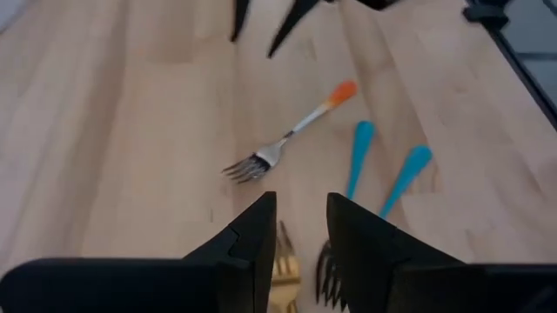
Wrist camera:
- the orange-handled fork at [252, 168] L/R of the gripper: left
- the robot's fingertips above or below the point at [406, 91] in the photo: below
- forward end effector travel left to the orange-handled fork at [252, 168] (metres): 0.130
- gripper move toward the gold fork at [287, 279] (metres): 0.005 to the left / 0.084 down / 0.052 forward
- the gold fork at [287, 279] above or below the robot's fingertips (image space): below
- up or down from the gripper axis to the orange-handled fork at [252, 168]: down
